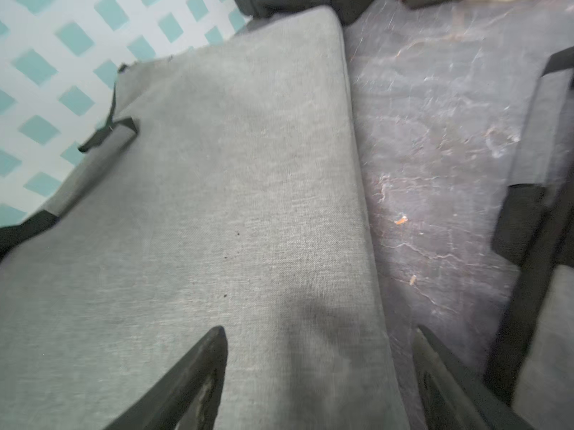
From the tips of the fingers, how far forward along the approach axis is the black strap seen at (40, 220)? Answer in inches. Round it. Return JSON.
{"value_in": 5}
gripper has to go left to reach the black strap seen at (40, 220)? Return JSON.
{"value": true}
